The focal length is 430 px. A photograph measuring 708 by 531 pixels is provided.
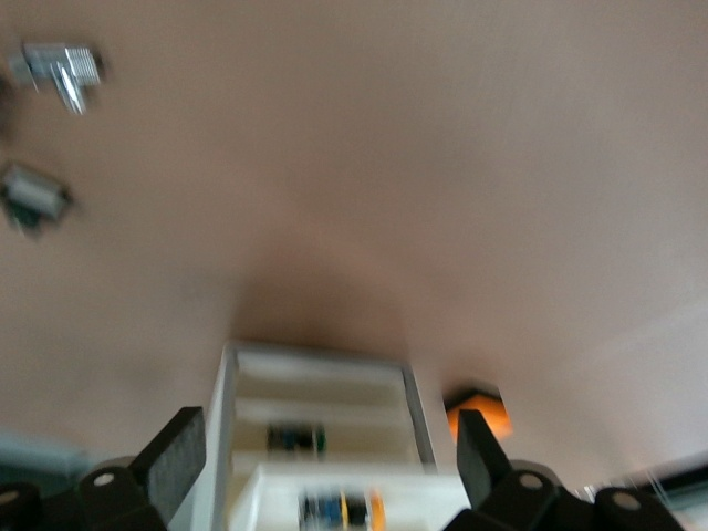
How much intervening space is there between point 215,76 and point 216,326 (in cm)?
32.1

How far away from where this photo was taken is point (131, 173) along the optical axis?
389mm

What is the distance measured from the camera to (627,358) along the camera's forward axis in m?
0.70

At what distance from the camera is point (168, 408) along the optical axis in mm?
683

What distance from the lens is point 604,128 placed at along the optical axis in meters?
0.40

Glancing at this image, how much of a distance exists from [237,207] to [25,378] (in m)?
0.44

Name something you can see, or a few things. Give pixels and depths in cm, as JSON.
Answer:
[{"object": "button", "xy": [344, 512], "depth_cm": 54.3}]

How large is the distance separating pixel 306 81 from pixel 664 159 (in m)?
0.36

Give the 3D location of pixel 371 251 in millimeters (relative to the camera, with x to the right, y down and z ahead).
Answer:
(15, -21, 484)

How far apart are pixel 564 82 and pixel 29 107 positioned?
0.44 meters

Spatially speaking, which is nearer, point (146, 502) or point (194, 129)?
point (146, 502)

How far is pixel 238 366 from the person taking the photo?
1.886ft

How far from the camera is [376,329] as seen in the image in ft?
1.92

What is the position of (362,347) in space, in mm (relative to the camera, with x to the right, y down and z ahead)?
(7, 111, 615)

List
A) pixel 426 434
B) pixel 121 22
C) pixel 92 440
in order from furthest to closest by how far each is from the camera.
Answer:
pixel 92 440, pixel 426 434, pixel 121 22

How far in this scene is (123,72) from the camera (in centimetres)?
32.8

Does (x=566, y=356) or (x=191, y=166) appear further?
(x=566, y=356)

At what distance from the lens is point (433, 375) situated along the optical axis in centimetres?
68.3
